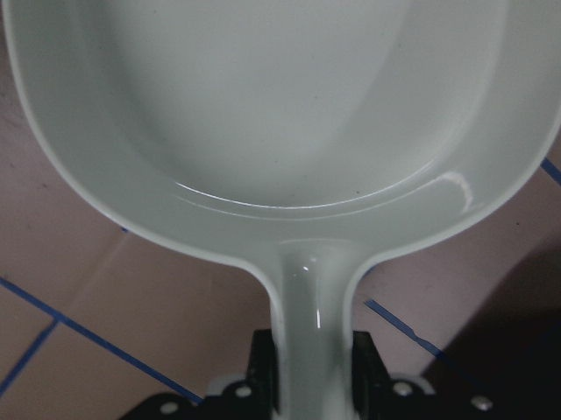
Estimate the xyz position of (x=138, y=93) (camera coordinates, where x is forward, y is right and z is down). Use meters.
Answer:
(0.204, -0.072, -0.059)

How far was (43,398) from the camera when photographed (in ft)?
1.679

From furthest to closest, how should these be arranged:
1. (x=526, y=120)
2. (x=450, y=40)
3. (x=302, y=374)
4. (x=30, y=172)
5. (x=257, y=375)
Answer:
(x=30, y=172)
(x=450, y=40)
(x=526, y=120)
(x=302, y=374)
(x=257, y=375)

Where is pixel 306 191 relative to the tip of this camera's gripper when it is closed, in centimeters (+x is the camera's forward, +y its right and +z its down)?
(5.0, 0.1, -6.7)

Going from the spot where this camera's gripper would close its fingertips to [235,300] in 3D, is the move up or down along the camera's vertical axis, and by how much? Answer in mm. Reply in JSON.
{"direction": "down", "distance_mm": 48}

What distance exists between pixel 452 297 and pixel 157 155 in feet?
1.313

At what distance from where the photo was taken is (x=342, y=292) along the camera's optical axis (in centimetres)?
15.1

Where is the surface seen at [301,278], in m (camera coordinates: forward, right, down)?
(0.158, 0.007, 0.027)

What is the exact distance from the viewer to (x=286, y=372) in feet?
0.476

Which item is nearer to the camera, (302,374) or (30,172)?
(302,374)

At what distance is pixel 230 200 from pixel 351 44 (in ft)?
0.330

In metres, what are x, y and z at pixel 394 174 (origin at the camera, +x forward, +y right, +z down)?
(0.207, 0.057, -0.018)

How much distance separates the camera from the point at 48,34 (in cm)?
17.8

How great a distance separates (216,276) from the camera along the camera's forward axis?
0.464 metres

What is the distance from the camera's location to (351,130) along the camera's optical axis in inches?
8.24

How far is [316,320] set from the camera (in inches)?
5.91

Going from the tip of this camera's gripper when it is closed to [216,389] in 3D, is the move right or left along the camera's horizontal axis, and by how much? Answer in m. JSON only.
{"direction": "left", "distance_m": 0.030}

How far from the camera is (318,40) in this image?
20.6 cm

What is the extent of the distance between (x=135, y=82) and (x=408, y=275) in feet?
1.214

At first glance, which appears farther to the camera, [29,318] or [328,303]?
[29,318]

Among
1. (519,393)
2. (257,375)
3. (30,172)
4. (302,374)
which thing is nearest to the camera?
(257,375)

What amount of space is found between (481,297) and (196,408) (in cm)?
45.3

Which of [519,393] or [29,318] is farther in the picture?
[519,393]

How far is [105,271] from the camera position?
18.09 inches

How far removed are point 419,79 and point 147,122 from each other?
0.455 feet

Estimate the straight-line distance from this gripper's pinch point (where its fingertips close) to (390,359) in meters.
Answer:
0.386

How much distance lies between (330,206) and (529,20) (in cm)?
12.5
